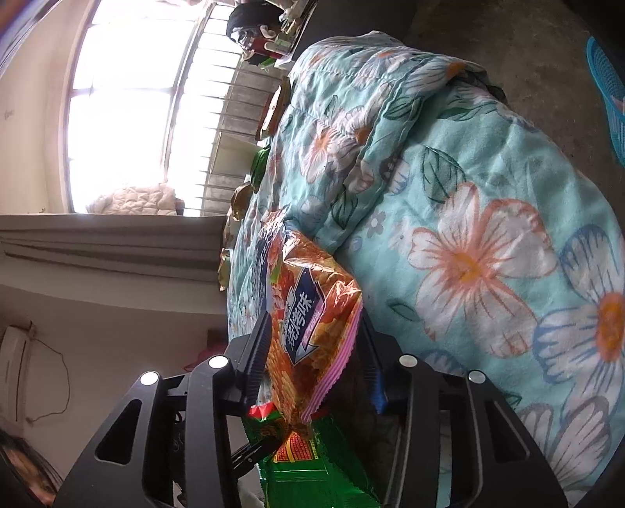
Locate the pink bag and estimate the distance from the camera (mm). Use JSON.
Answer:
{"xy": [308, 312], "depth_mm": 110}

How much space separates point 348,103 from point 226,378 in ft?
0.617

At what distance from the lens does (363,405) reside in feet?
0.415

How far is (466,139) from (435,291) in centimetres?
7.1

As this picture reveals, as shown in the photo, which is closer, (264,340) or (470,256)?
(470,256)

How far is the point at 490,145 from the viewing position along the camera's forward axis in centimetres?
7.2

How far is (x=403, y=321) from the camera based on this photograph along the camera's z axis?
0.354ft

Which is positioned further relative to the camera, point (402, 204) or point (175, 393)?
point (402, 204)

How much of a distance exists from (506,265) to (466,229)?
23mm

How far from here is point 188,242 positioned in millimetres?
1463

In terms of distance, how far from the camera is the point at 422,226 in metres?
0.104

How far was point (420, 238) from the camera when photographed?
0.105 meters

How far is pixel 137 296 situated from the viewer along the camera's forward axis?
3.965 feet

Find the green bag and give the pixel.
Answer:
(312, 460)

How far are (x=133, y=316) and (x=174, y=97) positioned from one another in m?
1.863

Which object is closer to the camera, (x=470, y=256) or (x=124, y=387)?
(x=470, y=256)

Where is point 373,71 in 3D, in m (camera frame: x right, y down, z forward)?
(0.046, -0.134, 0.130)

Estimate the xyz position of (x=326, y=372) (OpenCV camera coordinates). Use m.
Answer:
(0.007, 0.049, 0.094)

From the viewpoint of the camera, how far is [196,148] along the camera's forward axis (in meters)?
1.966
